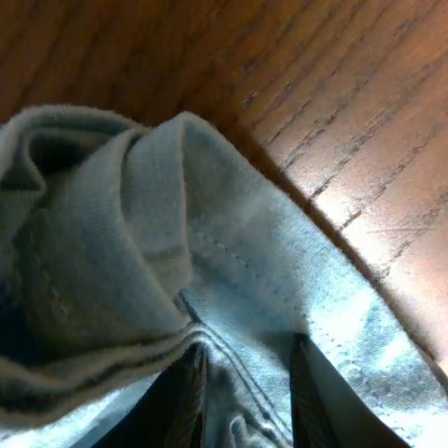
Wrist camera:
Q: How far is the cloth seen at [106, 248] displaced sideways from the gripper fingers?
A: 1.0 in left
Q: Tell me the up/down offset of the cloth relative to the end effector's line of sight in the wrist image.
A: 1.4 in up
